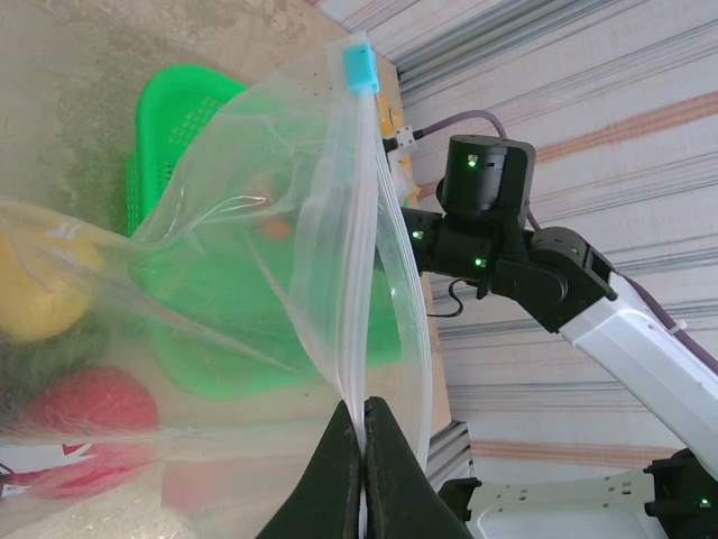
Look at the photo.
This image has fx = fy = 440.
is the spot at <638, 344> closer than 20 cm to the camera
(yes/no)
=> no
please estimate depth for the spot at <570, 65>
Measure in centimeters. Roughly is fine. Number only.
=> 75
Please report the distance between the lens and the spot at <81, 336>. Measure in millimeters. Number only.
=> 289
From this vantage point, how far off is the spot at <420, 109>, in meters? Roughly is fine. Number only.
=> 0.92
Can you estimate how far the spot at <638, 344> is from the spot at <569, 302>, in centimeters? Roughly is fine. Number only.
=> 6
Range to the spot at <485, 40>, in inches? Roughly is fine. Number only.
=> 32
